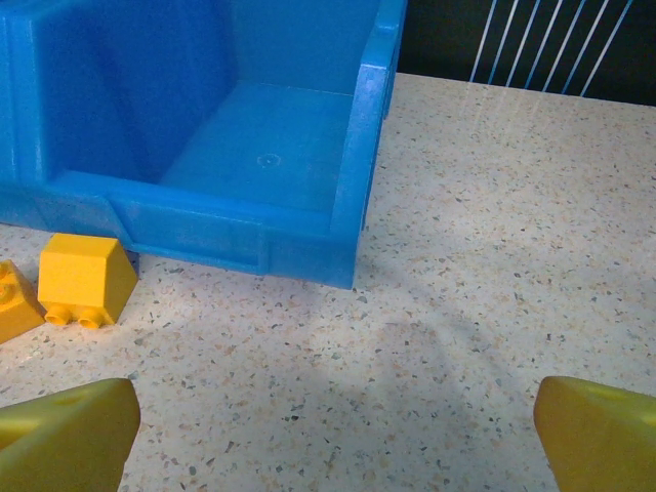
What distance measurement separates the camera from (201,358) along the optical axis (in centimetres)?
18.4

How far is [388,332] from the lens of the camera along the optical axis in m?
0.197

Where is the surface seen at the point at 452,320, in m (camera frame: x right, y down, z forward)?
(0.062, 0.036, 0.203)

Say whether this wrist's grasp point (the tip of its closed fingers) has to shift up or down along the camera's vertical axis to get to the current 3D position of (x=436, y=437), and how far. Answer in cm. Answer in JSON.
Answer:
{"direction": "down", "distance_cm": 4.3}

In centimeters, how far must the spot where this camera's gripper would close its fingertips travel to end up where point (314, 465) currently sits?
8.1

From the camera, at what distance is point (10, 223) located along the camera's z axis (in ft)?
0.681

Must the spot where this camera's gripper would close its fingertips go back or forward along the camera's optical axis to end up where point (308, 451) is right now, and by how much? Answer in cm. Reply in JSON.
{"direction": "forward", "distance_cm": 6.6}

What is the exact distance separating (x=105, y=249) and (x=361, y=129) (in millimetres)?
129

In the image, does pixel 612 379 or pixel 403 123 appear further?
pixel 403 123

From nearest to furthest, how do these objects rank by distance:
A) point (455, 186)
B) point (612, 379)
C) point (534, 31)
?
point (612, 379) < point (455, 186) < point (534, 31)

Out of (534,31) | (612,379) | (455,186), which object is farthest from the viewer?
(534,31)

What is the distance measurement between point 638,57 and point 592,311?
0.303 meters

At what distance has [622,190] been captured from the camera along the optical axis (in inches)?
11.14

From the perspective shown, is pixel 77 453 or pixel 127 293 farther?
pixel 127 293

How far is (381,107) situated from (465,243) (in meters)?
0.122

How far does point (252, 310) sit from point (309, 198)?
0.087 meters

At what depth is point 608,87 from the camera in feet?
1.287

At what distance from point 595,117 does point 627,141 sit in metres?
0.039

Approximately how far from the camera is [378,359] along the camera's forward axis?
188 mm

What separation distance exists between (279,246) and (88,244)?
0.092 metres

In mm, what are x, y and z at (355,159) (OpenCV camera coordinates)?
(10, -35, 153)

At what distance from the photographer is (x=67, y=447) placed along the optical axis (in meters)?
0.070

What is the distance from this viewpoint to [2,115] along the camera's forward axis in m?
0.170

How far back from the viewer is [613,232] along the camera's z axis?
0.830ft

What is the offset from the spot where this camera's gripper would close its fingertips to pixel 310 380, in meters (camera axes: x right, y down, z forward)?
(-0.010, 0.024, 0.086)

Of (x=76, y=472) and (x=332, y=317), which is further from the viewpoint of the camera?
(x=332, y=317)

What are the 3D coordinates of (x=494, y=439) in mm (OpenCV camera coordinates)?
(69, 79, 165)
